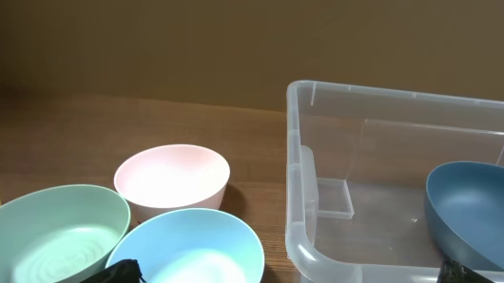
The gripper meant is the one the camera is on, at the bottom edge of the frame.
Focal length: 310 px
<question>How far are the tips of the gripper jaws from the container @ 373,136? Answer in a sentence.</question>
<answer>The Euclidean distance from the gripper fingertips to the container @ 373,136 is 32.3 centimetres.</answer>
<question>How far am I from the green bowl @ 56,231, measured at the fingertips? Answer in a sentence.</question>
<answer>The green bowl @ 56,231 lies roughly 30.6 centimetres from the fingertips.</answer>
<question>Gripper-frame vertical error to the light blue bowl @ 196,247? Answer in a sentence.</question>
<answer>In the gripper's own frame, the vertical correction needed to align with the light blue bowl @ 196,247 is 13.0 centimetres down.</answer>
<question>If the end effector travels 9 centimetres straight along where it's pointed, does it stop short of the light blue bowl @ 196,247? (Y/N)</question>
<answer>Y.</answer>
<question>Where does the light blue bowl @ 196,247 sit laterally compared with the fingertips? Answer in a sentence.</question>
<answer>Measured sideways from the fingers, the position of the light blue bowl @ 196,247 is 9.1 centimetres to the left.</answer>
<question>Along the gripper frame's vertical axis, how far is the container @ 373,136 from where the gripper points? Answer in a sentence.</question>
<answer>The TCP, moving up or down in the end effector's frame to center on the container @ 373,136, needs to go 6.7 centimetres down.</answer>
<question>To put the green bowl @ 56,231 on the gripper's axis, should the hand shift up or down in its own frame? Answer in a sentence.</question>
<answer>For pointing at the green bowl @ 56,231, the required vertical shift in the gripper frame is down.</answer>
